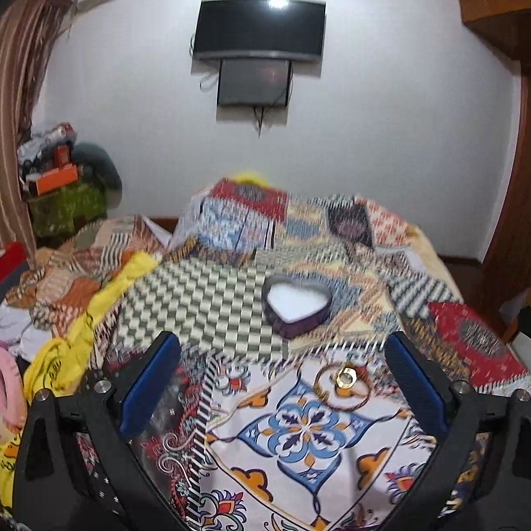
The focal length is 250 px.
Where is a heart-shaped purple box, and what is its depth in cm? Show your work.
Position in the image: (294, 305)
Edges: (262, 301), (327, 316)
Apparent span = √((327 - 262)² + (316 - 301)²) = 67 px
Real span ≈ 9.0 cm
Depth = focal length · real span / apparent span = 250 · 9.0 / 67 = 33.6 cm
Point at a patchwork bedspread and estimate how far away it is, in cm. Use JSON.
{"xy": [292, 452], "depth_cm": 15.3}
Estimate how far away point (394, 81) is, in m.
1.133
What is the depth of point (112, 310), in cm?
33.6
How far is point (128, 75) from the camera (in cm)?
101.4
